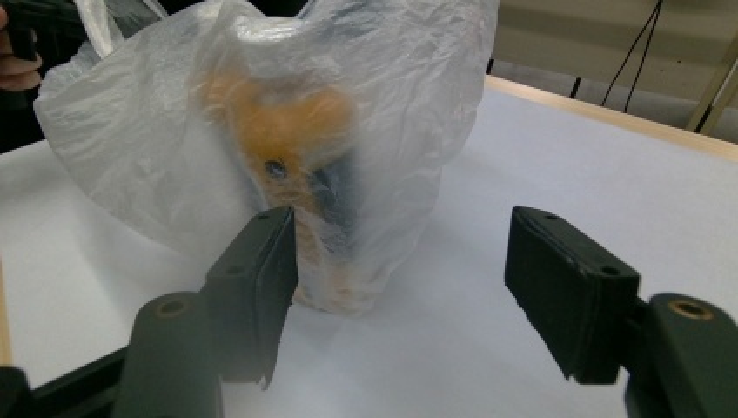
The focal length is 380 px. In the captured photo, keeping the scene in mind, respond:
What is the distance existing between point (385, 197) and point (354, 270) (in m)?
0.045

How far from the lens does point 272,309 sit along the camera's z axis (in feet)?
0.248

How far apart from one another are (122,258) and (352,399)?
0.227 m

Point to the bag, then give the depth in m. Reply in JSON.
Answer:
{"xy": [261, 86], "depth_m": 0.163}

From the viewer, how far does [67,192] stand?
39.3 cm

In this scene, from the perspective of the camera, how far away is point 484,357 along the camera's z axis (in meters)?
0.216

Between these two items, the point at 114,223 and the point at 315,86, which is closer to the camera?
the point at 315,86

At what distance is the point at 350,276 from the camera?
7.82 inches

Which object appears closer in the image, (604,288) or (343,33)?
(604,288)

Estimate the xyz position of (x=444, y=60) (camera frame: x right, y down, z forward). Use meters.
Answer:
(0.033, -0.065, 0.164)

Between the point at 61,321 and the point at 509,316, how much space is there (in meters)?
0.308

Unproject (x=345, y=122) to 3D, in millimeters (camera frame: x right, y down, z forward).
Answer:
(-10, -36, 159)

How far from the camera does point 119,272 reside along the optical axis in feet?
0.976

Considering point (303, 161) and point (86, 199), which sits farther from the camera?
point (86, 199)

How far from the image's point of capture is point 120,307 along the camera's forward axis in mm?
271

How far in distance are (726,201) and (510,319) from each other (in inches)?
8.05

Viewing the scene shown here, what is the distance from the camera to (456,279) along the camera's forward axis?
25.8 centimetres

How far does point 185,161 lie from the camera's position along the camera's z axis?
0.196 meters
